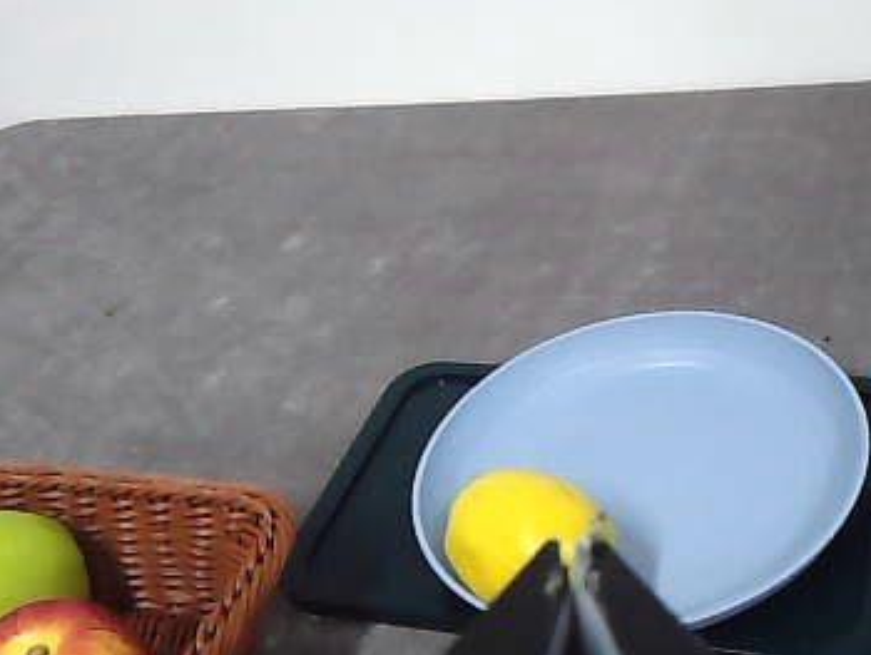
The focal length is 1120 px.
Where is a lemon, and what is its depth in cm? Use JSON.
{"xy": [511, 521], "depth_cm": 42.6}
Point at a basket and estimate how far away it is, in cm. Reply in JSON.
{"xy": [185, 541], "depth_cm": 47.5}
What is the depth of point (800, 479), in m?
0.47
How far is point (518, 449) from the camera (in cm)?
52.1
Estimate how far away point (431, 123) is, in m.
0.86
